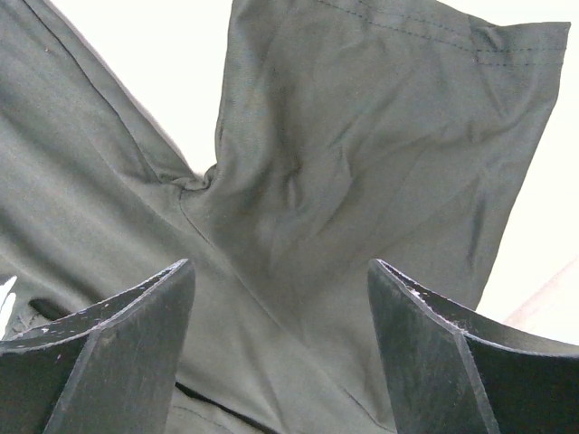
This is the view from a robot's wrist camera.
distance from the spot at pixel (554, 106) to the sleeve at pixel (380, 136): 0.083 meters
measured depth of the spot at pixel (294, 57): 0.163 meters
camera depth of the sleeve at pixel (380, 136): 0.173 meters
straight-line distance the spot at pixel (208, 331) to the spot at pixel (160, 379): 0.084 meters
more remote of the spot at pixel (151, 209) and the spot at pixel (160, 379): The spot at pixel (151, 209)
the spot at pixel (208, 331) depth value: 0.190 meters
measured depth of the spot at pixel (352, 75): 0.167 meters
